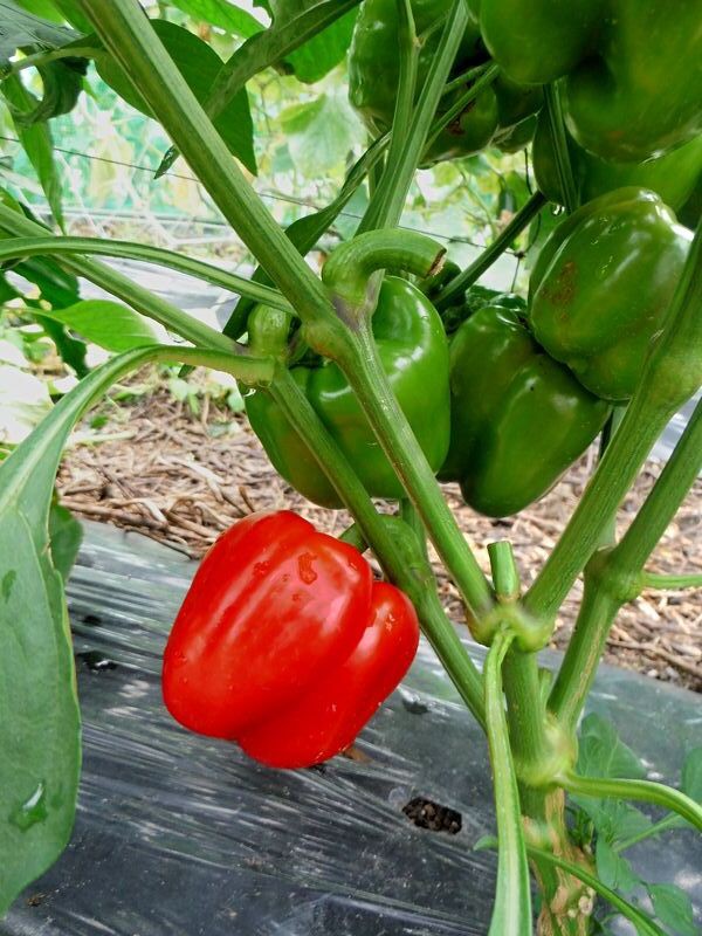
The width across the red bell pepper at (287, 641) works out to 3.1 in.
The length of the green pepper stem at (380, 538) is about 5.3 in.
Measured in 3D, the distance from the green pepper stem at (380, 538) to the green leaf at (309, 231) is 4.3 in.
